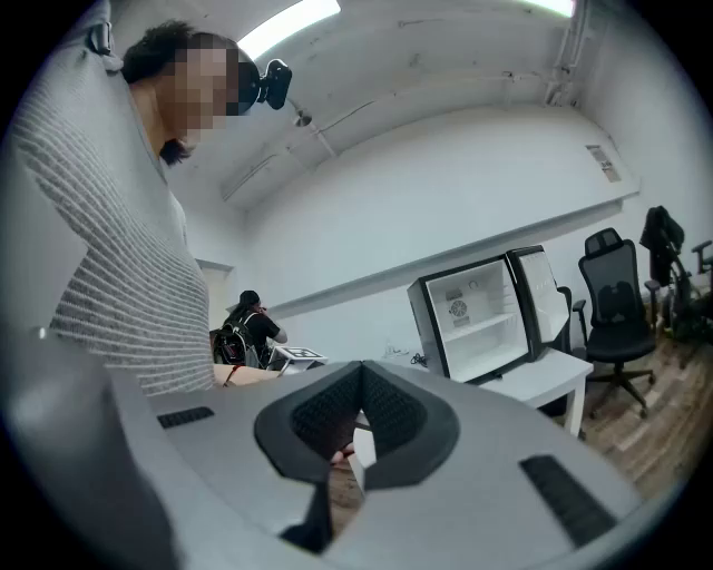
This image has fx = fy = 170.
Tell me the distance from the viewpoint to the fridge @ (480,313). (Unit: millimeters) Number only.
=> 740
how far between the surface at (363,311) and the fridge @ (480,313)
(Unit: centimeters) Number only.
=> 99.3
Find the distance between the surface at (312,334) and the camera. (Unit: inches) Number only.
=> 66.2
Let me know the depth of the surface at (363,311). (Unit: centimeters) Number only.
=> 154.2
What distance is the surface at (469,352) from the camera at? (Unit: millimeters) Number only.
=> 714
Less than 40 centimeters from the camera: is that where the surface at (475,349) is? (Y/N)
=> N.
